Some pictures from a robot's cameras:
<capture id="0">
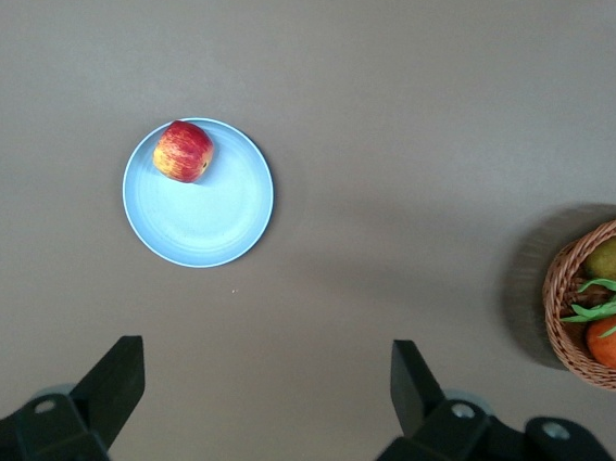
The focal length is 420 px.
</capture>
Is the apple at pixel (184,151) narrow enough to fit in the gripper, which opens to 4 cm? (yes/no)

no

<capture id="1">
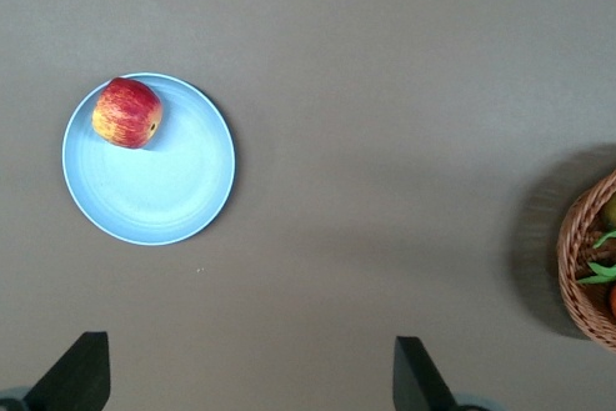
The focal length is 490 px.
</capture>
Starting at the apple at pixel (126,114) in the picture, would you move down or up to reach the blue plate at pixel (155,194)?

down

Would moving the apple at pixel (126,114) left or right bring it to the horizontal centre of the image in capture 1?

right

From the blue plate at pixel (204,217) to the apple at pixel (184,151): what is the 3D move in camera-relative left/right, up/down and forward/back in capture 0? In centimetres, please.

left: 0.8 cm, then up: 8.2 cm, then back: 7.7 cm

